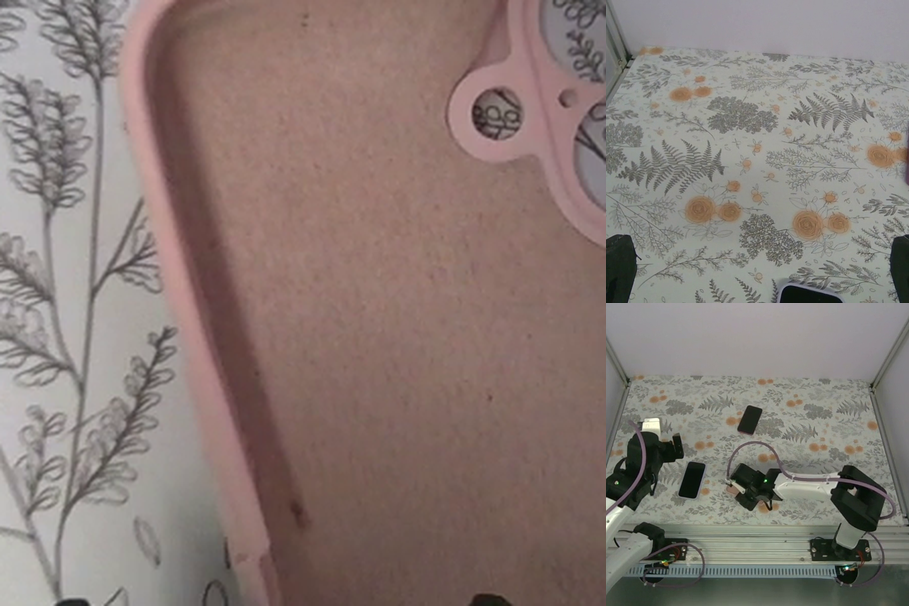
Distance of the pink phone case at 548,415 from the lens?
~0.113 metres

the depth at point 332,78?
~0.111 metres

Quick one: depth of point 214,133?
~0.111 metres

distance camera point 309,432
~0.112 metres

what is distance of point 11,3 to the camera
~0.111 metres

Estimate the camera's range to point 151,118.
~0.111 metres

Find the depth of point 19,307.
~0.111 metres

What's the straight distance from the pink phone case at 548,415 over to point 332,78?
~0.051 metres

